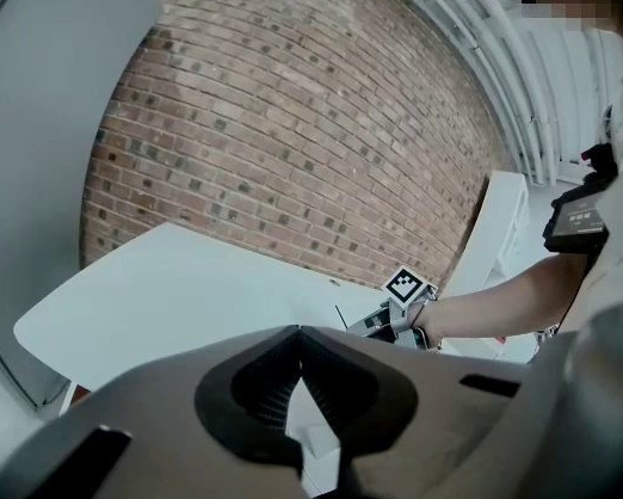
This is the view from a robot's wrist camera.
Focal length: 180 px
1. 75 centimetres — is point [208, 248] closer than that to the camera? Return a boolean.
True
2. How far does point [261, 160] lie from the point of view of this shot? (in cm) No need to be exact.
61 centimetres.
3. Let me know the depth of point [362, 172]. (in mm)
761 millimetres.
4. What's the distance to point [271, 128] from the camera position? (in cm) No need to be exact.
58 centimetres.
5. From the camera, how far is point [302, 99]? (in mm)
570 millimetres.
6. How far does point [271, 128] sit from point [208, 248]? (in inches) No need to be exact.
19 inches.
